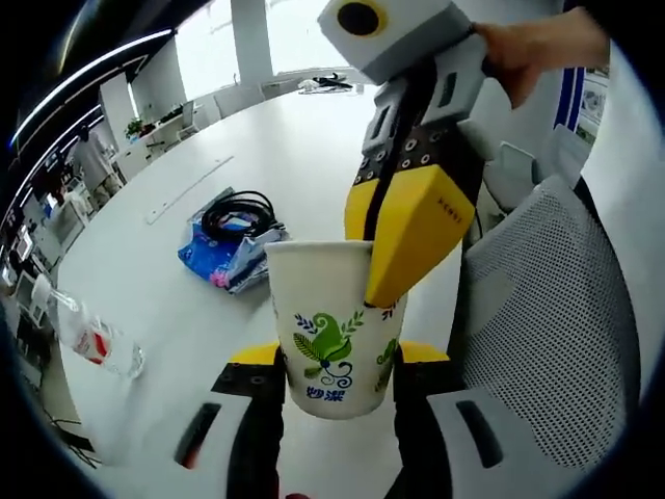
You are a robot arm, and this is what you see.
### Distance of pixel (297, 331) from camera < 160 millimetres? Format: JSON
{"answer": true}

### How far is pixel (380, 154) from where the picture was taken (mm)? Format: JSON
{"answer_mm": 90}

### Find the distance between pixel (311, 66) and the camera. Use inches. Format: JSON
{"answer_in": 78.7}

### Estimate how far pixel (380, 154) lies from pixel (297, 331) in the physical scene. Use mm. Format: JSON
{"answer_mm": 84}

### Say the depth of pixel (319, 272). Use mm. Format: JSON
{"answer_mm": 76}

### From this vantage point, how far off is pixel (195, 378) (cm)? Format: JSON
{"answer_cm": 16.5}

